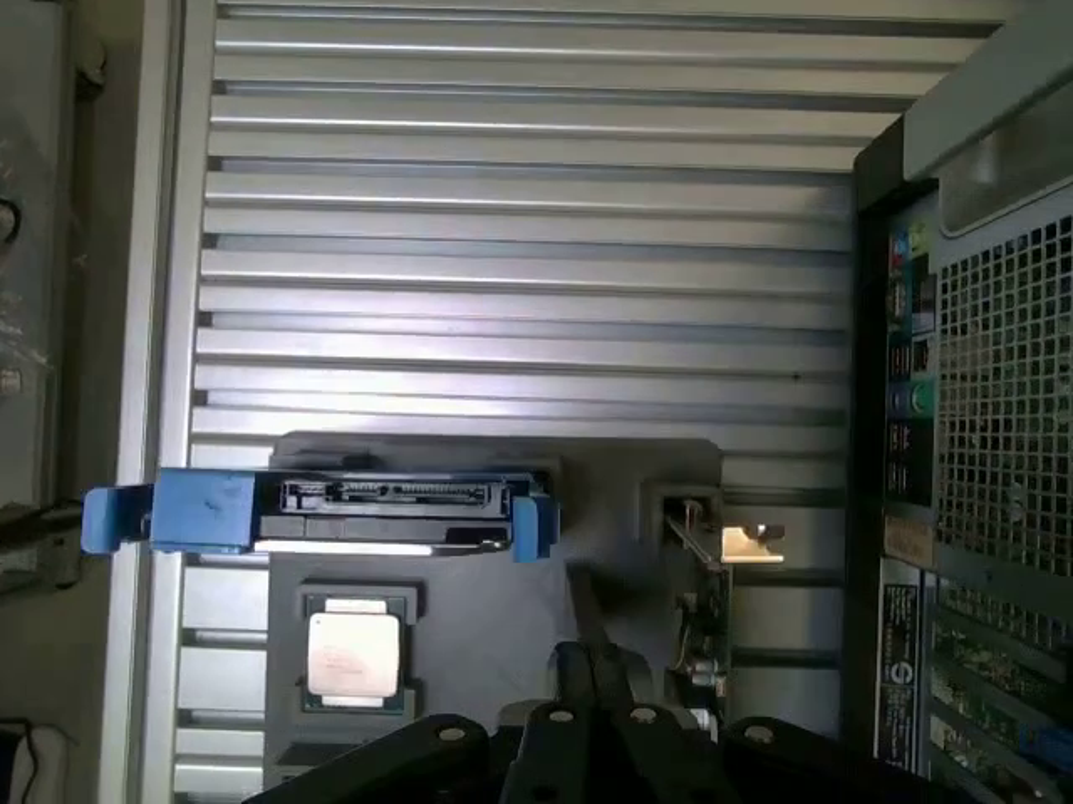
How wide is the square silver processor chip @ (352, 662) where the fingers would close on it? 4.3cm
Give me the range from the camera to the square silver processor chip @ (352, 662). 30.4cm
